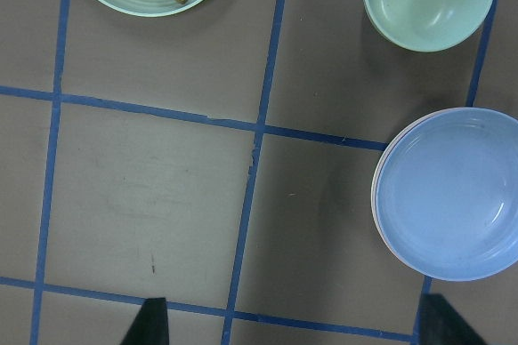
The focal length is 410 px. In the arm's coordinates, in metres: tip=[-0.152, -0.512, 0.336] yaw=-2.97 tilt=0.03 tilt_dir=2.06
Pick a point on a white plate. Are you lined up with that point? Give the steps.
White plate: at (141, 0)
Going straight down, the gripper lands at: (266, 167)
Gap right in the image ≈ -0.141 m
Gap up in the image ≈ 0.194 m
Image right, in the arm's axes = (cos(yaw), sin(yaw)) = (cos(-2.97), sin(-2.97)) = (-0.985, -0.171)
Image up, in the arm's axes = (-sin(yaw), cos(yaw)) = (0.171, -0.985)
Move = gap right · image right + gap up · image up = -0.141 · (-0.985, -0.171) + 0.194 · (0.171, -0.985) = (0.172, -0.167) m
Target = tip + move = (-0.152, -0.512) + (0.172, -0.167) = (0.020, -0.679) m
Length of the move = √(0.172² + (-0.167)²) = 0.240 m
Lined up (within 0.02 m)? 0.240 ≥ 0.02, so no
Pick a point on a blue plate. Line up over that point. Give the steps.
Blue plate: at (457, 190)
Going straight down, the gripper lands at: (266, 167)
Gap right in the image ≈ 0.231 m
Gap up in the image ≈ -0.030 m
Image right, in the arm's axes = (cos(yaw), sin(yaw)) = (cos(-2.97), sin(-2.97)) = (-0.985, -0.171)
Image up, in the arm's axes = (-sin(yaw), cos(yaw)) = (0.171, -0.985)
Move = gap right · image right + gap up · image up = 0.231 · (-0.985, -0.171) + (-0.030) · (0.171, -0.985) = (-0.233, -0.010) m
Target = tip + move = (-0.152, -0.512) + (-0.233, -0.010) = (-0.385, -0.522) m
Length of the move = √((-0.233)² + (-0.010)²) = 0.233 m
Lined up already (within 0.02 m)? 0.233 ≥ 0.02, so no
